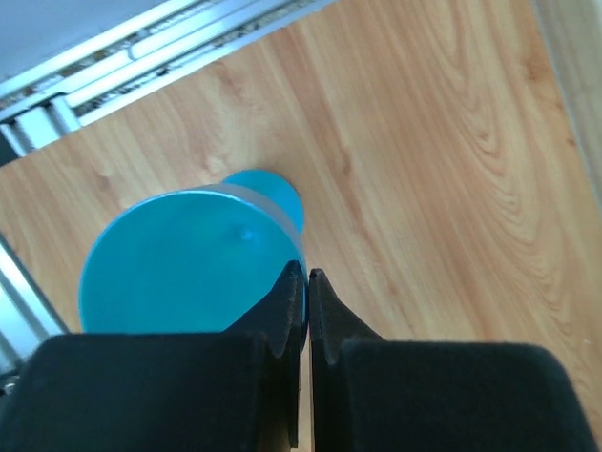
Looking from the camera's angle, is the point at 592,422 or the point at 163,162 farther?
the point at 592,422

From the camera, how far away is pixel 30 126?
11.33 inches

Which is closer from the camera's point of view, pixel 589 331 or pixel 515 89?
pixel 515 89

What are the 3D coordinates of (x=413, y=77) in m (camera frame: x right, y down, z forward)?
(0.087, -0.114, 0.285)

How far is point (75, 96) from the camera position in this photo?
0.287 metres

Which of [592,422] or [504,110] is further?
[592,422]

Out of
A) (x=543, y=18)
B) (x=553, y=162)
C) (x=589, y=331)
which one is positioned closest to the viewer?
(x=543, y=18)

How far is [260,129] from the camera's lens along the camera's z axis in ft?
0.931

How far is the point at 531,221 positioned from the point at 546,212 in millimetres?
15

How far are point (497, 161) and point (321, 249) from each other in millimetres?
162

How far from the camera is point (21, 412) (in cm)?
3.1

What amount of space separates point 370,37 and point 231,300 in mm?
222

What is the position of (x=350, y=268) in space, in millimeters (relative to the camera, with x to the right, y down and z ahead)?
(41, 35, 310)

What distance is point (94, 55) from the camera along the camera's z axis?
28.7 cm

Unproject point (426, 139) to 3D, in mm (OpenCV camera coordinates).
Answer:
(100, -69, 294)

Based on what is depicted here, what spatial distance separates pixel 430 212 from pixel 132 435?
303mm

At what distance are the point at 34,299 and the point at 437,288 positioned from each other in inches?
12.95

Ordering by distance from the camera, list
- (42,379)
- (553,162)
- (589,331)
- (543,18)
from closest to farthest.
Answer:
(42,379) < (543,18) < (553,162) < (589,331)

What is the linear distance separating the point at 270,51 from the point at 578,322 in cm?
36.0

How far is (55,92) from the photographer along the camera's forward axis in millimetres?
287

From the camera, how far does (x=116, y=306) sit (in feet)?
0.464

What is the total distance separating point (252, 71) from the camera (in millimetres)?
276

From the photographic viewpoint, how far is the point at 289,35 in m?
0.273
